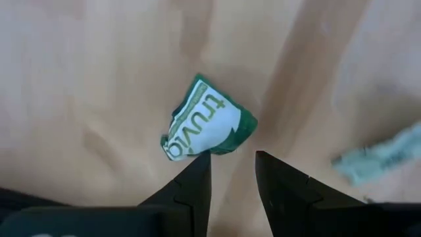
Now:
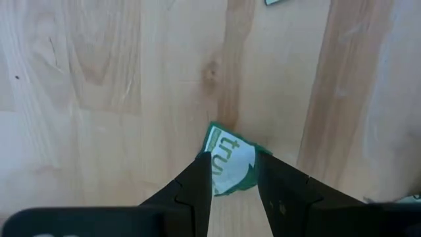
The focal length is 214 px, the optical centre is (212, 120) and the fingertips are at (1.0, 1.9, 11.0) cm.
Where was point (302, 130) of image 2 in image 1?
[275, 64]
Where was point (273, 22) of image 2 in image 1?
out of view
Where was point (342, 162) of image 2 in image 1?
[307, 110]
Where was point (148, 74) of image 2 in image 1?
out of view
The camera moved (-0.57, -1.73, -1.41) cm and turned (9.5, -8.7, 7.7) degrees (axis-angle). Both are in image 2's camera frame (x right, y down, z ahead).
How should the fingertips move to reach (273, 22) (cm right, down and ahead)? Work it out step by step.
In image 1: out of view, so can't triangulate
Depth: about 9.8 cm
Right of the camera = (x - centre x) * depth / focal length = (273 - 212) * 9.8 / 214 = 2.8 cm
Down from the camera = (y - centre y) * depth / focal length = (22 - 120) * 9.8 / 214 = -4.5 cm
From the fingertips = (right, down, depth) - fingertips = (2.8, -4.5, 9.8) - (1.0, 1.9, 11.0) = (1.8, -6.4, -1.2) cm
If I closed now, would that point be between the fingertips? no
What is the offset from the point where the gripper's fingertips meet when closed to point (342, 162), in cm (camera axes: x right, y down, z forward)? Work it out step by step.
In image 1: (307, 110)
Lens distortion: small
Without the rotation = (307, 110) rotated by (-9.5, 8.7, -7.7) degrees = (349, 130)
Disparity in y = 130 - 162 = -32 px
Pixels from centre = 130 - 120 = 10 px
Depth = (focal length * move down - pixels from centre * move ahead) / disparity = (214 * (-1.73) - 10 * (-1.41)) / (-32) = (-370.22 - (-14.1)) / (-32) = -356.12 / (-32) = 11.1 cm
Right of the camera = (x - centre x) * depth / focal length = (342 - 212) * 11.1 / 214 = 6.7 cm
Down from the camera = (y - centre y) * depth / focal length = (162 - 120) * 11.1 / 214 = 2.2 cm
From the fingertips = (right, down, depth) - fingertips = (6.7, 2.2, 11.1) - (1.0, 1.9, 11.0) = (5.7, 0.3, 0.1) cm
If I closed now, would that point be between the fingertips? no
